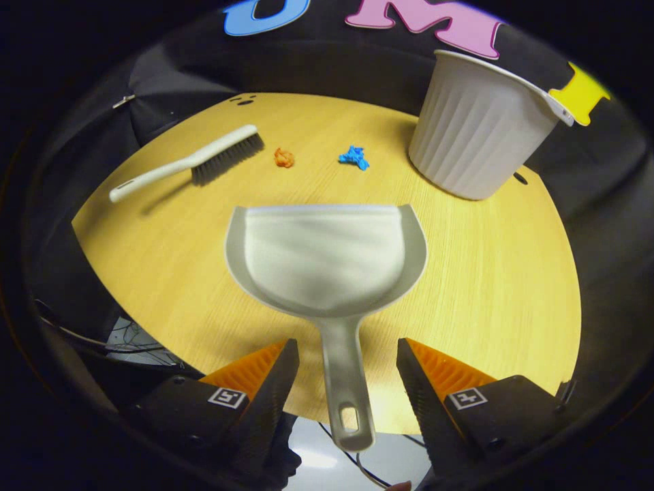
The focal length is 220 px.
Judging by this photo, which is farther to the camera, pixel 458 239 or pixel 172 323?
pixel 458 239

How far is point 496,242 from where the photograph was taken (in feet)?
0.822

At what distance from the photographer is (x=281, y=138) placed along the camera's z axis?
37.1 centimetres

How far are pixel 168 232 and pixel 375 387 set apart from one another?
0.326 meters

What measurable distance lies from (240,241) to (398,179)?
9.81 inches

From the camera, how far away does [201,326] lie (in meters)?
0.183

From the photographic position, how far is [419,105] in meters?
0.442

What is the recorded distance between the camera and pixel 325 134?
383 millimetres

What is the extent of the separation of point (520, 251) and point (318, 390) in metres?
0.356

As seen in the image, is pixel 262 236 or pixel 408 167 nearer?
pixel 262 236

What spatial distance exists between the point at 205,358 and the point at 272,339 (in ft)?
0.259

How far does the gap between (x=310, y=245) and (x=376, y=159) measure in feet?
0.733

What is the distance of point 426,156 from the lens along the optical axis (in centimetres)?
29.0

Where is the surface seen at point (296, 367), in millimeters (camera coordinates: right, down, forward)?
(-25, 100, 134)

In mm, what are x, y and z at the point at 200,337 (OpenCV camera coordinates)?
(-132, 103, 176)

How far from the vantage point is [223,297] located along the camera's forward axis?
20.2 centimetres

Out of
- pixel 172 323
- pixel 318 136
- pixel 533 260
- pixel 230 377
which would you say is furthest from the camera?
pixel 318 136

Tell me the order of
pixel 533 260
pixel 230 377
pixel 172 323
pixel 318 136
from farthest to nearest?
pixel 318 136 → pixel 533 260 → pixel 172 323 → pixel 230 377

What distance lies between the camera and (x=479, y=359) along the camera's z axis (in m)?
0.162

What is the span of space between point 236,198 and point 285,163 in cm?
9.7

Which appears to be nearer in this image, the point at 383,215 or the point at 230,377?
the point at 230,377

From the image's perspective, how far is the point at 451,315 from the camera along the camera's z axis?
19.4cm

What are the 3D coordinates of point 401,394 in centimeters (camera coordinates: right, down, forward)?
(6.5, 15.8, 15.0)
